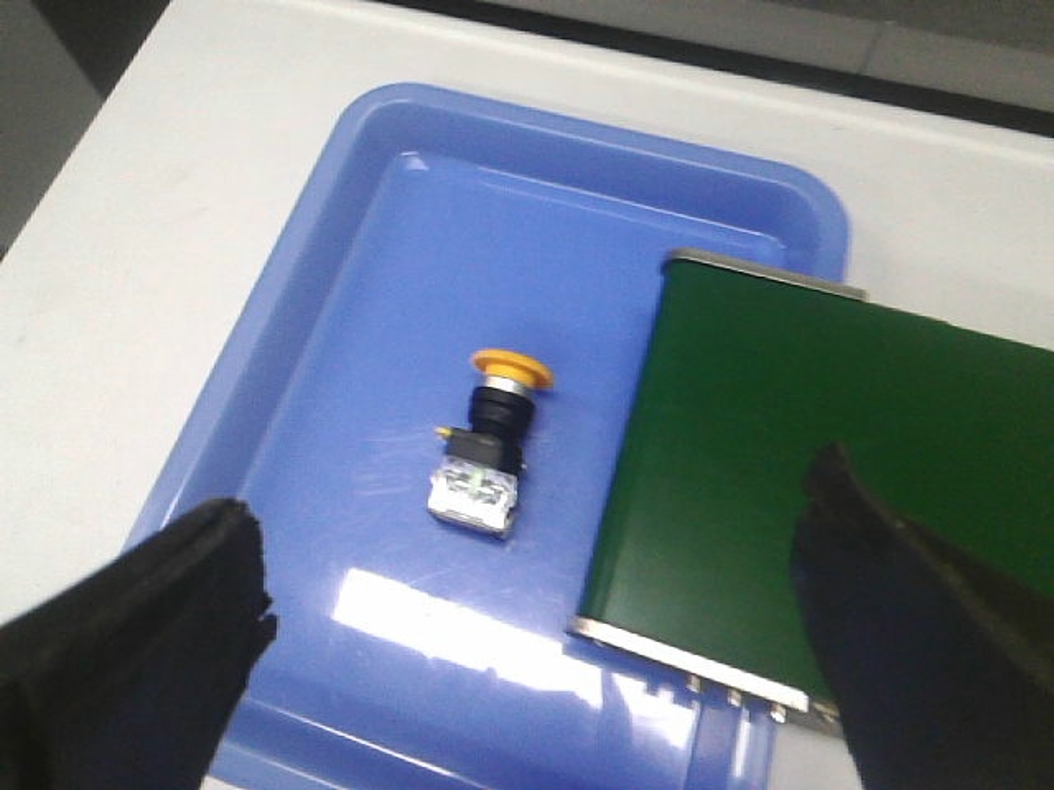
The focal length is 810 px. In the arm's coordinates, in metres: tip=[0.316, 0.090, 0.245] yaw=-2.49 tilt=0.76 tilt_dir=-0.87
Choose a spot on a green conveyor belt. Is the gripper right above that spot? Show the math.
Green conveyor belt: pixel (791, 446)
Spot straight below the gripper: (530, 667)
Gap right in the image ≈ 0.097 m
Gap up in the image ≈ 0.078 m
Image right, in the arm's axes = (cos(yaw), sin(yaw)) = (cos(-2.49), sin(-2.49)) = (-0.795, -0.606)
Image up, in the arm's axes = (-sin(yaw), cos(yaw)) = (0.606, -0.795)
Move = gap right × image right + gap up × image up = 0.097 × (-0.795, -0.606) + 0.078 × (0.606, -0.795) = (-0.030, -0.121) m
New position = tip + move = (0.316, 0.090) + (-0.030, -0.121) = (0.286, -0.031) m
Length of the move = √((-0.030)² + (-0.121)²) = 0.125 m
Lined up (within 0.02 m)? 0.125 ≥ 0.02, so no
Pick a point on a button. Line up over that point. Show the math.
Button: pixel (486, 446)
Spot straight below the gripper: (530, 667)
Gap right in the image ≈ -0.020 m
Gap up in the image ≈ 0.086 m
Image right, in the arm's axes = (cos(yaw), sin(yaw)) = (cos(-2.49), sin(-2.49)) = (-0.795, -0.606)
Image up, in the arm's axes = (-sin(yaw), cos(yaw)) = (0.606, -0.795)
Move = gap right × image right + gap up × image up = -0.020 × (-0.795, -0.606) + 0.086 × (0.606, -0.795) = (0.068, -0.056) m
New position = tip + move = (0.316, 0.090) + (0.068, -0.056) = (0.384, 0.034) m
Length of the move = √(0.068² + (-0.056)²) = 0.088 m
Lined up already (within 0.02 m)? 0.088 ≥ 0.02, so no
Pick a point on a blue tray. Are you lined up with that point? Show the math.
Blue tray: pixel (381, 198)
Spot straight below the gripper: (530, 667)
Gap right in the image ≈ -0.085 m
Gap up in the image ≈ 0.236 m
Image right, in the arm's axes = (cos(yaw), sin(yaw)) = (cos(-2.49), sin(-2.49)) = (-0.795, -0.606)
Image up, in the arm's axes = (-sin(yaw), cos(yaw)) = (0.606, -0.795)
Move = gap right × image right + gap up × image up = -0.085 × (-0.795, -0.606) + 0.236 × (0.606, -0.795) = (0.211, -0.136) m
New position = tip + move = (0.316, 0.090) + (0.211, -0.136) = (0.527, -0.046) m
Length of the move = √(0.211² + (-0.136)²) = 0.251 m
Lined up (within 0.02 m)? 0.251 ≥ 0.02, so no
